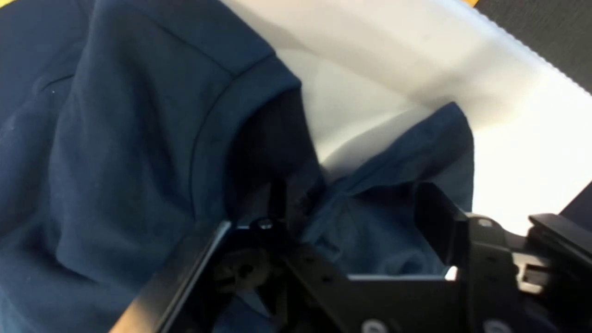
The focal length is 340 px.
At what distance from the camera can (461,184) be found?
0.533ft

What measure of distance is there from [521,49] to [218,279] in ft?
0.501

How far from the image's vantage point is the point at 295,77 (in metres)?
0.133

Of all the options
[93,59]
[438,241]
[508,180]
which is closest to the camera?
[93,59]

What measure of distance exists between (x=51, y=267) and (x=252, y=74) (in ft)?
0.395

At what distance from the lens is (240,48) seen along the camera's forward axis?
4.76 inches

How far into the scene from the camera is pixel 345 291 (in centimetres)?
8.6

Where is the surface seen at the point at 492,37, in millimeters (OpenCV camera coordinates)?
(81, -53, 139)

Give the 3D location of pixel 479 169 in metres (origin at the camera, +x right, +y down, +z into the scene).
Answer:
(0.099, 0.001, 0.181)

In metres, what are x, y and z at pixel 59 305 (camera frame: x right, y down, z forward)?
(-0.102, 0.060, 0.147)

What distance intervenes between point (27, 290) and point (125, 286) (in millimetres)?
46

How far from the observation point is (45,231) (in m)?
0.149

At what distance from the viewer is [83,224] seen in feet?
0.425

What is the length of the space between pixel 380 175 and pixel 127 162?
10.3 centimetres

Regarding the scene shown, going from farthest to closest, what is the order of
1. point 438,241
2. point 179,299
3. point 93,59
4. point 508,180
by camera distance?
point 508,180 → point 438,241 → point 93,59 → point 179,299

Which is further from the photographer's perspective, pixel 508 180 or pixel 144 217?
pixel 508 180

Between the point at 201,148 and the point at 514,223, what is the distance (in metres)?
0.194

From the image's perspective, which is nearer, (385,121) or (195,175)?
(195,175)

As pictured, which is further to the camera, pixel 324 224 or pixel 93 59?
pixel 324 224

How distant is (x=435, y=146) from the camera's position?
0.151 m

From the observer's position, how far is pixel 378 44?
0.132 m

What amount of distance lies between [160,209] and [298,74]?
7.6 centimetres

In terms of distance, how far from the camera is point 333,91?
0.141 m
